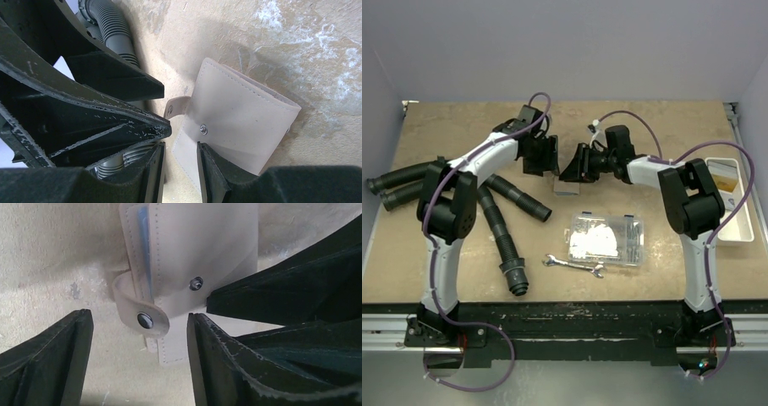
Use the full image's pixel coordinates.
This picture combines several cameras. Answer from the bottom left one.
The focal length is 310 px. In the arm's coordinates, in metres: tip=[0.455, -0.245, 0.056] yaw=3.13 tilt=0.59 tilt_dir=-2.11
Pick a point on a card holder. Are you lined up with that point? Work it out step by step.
Card holder: at (201, 247)
Where the gripper would land: (137, 314)
Error right in the image ≈ 0.039 m
Error up in the image ≈ 0.027 m
Image right, in the arm's axes = (cos(yaw), sin(yaw)) = (cos(3.13), sin(3.13)) = (-1.000, 0.012)
Image up, in the arm's axes = (-sin(yaw), cos(yaw)) = (-0.012, -1.000)
Move = error right × image right + error up × image up = 0.039 × (-1.000, 0.012) + 0.027 × (-0.012, -1.000) = (-0.039, -0.027) m
New position = tip + move = (0.455, -0.245) + (-0.039, -0.027) = (0.416, -0.272) m
Length of the move = √((-0.039)² + (-0.027)²) = 0.047 m
Lined up (within 0.02 m)? 0.047 ≥ 0.02, so no
